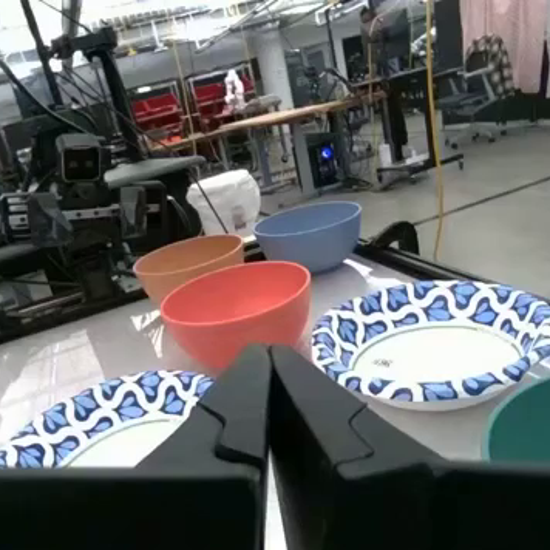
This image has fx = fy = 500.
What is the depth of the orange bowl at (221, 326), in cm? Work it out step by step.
True span ≈ 13.2 cm
Opposite edges: (173, 336), (309, 289)
Span in the image = √((309 − 173)² + (336 − 289)²) = 144 px
Distance from the camera = focal length × true span / span in the image = 500 × 13.2 / 144 = 45.8 cm
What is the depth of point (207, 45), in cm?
432.0
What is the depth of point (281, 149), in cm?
449.3
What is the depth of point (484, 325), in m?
0.404
